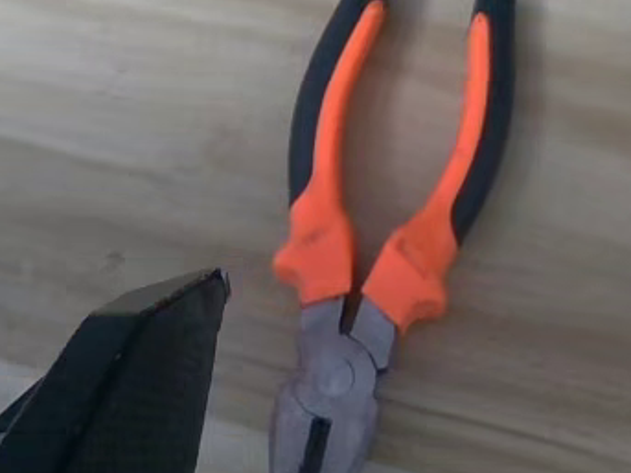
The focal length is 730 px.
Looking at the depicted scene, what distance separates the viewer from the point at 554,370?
0.592 ft

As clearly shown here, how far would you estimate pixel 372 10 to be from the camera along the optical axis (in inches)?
7.56

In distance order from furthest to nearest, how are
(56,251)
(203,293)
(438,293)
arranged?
(56,251)
(438,293)
(203,293)

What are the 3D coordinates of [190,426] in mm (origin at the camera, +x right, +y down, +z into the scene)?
(-15, 23, 93)

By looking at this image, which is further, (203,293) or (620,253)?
(620,253)

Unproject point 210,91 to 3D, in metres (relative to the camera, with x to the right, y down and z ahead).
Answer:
(-0.029, -0.041, 0.211)

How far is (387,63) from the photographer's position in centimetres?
20.6

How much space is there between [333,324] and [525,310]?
52 mm

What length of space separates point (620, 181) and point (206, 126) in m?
0.116

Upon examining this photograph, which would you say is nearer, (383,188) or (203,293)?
(203,293)

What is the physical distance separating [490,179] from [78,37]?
127 millimetres

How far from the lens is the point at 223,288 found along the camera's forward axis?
0.364 feet

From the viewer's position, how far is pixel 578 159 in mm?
193

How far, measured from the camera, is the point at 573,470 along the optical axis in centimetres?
17.4

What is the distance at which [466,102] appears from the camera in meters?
0.185

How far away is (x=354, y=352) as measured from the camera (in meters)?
0.167

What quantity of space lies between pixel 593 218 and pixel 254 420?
0.339ft

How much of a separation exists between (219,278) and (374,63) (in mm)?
115

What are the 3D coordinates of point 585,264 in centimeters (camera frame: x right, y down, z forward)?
(7.2, 0.7, 18.6)

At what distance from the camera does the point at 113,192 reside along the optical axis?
0.206m

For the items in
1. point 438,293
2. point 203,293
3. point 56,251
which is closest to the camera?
point 203,293
